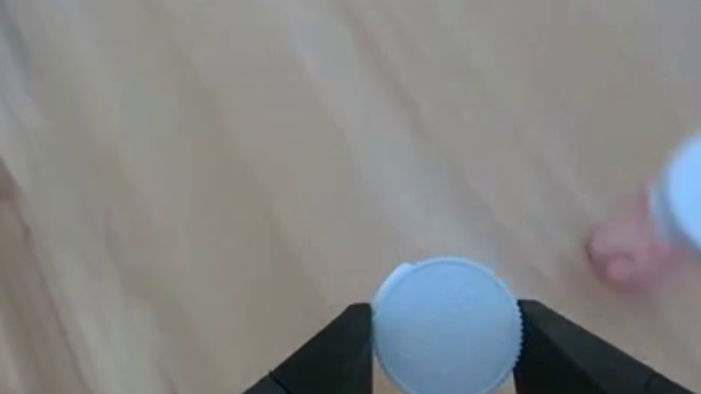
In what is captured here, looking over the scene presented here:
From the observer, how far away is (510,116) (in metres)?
0.17

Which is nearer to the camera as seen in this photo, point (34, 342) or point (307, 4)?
point (307, 4)

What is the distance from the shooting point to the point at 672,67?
0.559 feet

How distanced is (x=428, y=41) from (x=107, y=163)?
0.11 metres

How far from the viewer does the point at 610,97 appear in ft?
0.56

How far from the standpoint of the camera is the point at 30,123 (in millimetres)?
362

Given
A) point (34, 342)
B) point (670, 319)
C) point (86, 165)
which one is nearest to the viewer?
point (670, 319)

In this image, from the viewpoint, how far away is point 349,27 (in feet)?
0.61

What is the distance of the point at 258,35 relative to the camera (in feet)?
0.62

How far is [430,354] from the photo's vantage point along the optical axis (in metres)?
0.10

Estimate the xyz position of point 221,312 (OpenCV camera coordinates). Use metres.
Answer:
(-0.038, 0.034, 0.169)

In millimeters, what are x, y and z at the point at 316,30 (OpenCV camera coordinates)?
(-11, -53, 188)

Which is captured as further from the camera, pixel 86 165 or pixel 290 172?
pixel 86 165

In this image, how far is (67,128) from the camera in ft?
1.18

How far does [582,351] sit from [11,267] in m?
0.35

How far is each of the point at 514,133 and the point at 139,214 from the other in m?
0.12
